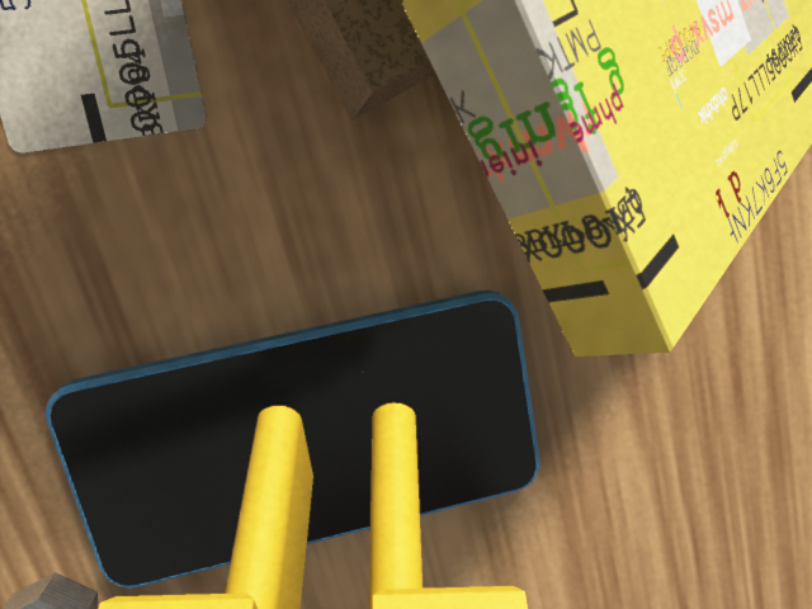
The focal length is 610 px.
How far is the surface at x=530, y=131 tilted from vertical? about 35 deg
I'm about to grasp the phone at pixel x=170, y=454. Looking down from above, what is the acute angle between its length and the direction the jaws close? about 10 deg
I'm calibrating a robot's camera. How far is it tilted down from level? about 75 deg
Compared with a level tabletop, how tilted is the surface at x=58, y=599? about 90 deg
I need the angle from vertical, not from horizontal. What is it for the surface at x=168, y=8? about 90 deg
